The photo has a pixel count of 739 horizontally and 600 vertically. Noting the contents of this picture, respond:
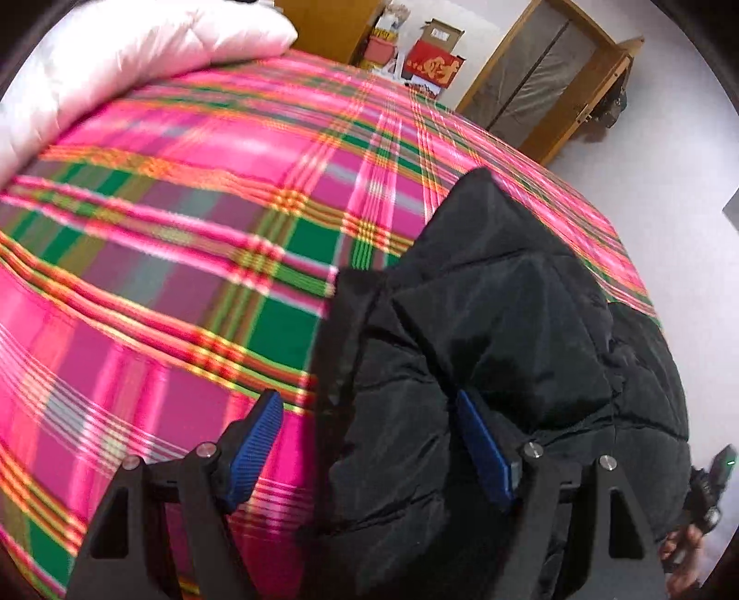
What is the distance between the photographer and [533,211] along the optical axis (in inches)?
18.59

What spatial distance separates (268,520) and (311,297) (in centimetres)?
13.0

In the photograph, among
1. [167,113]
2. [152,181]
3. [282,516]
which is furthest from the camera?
[167,113]

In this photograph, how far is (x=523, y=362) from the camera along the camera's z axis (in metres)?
0.108

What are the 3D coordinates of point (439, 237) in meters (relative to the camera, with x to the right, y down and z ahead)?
(0.036, -0.038, 0.131)

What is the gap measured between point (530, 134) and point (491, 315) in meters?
3.228

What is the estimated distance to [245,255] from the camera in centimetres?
16.9

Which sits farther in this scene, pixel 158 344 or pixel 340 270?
pixel 340 270

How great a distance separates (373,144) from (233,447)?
37.9 cm

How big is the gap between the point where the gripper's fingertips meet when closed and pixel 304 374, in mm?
38

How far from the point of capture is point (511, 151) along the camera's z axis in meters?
0.752

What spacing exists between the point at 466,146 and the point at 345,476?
26.01 inches

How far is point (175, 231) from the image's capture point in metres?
0.157

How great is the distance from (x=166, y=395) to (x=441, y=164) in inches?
17.73

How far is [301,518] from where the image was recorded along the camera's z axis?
0.359 feet

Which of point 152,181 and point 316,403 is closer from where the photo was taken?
point 316,403

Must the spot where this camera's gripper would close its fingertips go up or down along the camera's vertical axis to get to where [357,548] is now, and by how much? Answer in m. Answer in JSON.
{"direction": "down", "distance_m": 0.048}

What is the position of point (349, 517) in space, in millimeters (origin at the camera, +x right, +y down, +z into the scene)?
(-6, 73, 84)

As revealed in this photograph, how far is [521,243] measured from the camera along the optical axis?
12.2 centimetres

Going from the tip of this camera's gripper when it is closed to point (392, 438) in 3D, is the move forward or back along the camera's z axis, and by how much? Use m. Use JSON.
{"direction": "back", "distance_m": 0.030}

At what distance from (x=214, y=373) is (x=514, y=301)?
0.489ft

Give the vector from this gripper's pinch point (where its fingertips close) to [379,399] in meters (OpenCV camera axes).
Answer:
(0.006, -0.002, -0.022)

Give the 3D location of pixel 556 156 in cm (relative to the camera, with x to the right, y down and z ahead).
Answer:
(182.1, -152.5, 192.4)

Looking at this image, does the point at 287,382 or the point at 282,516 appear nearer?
the point at 282,516

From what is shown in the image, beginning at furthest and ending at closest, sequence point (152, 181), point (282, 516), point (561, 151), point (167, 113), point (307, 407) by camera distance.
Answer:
point (561, 151), point (167, 113), point (152, 181), point (307, 407), point (282, 516)

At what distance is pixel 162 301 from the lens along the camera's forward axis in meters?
0.133

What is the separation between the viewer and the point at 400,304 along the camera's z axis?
12.2cm
